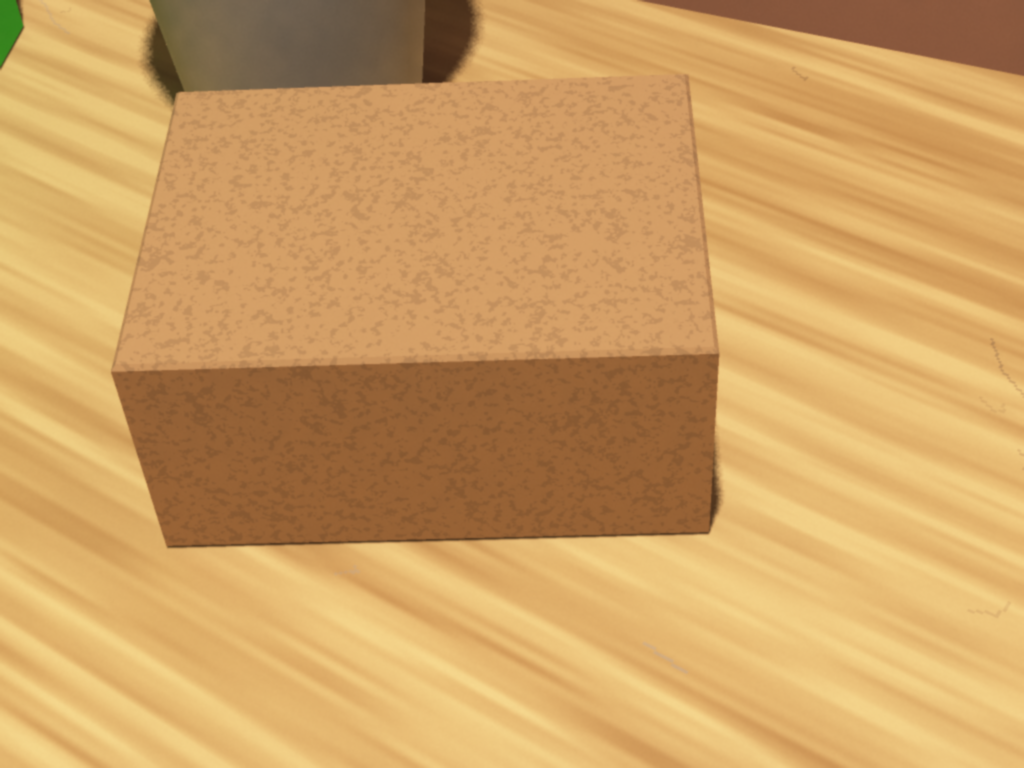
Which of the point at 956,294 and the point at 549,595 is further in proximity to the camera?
the point at 956,294

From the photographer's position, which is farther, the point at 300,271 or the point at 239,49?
the point at 239,49

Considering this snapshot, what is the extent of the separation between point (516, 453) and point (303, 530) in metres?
0.043

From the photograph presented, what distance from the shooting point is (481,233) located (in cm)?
28.6

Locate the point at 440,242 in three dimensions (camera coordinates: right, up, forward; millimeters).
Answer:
(-12, 24, 285)

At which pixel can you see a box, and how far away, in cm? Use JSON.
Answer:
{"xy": [425, 314], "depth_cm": 27.3}

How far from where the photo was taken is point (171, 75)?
0.401m

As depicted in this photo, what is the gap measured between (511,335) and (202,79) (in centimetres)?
12.4

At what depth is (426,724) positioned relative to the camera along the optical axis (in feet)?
0.899

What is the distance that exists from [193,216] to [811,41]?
6.78 inches

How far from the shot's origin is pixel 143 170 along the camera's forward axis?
377 millimetres

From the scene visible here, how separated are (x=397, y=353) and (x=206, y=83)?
0.118 m

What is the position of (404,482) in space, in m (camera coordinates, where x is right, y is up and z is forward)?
(-0.018, -0.017, 0.288)

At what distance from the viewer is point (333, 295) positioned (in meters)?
0.277

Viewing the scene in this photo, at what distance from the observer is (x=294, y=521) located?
29.6cm

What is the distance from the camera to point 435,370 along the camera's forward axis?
0.879 ft

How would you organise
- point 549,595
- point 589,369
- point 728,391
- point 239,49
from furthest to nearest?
point 239,49
point 728,391
point 549,595
point 589,369

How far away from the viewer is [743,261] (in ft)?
1.137
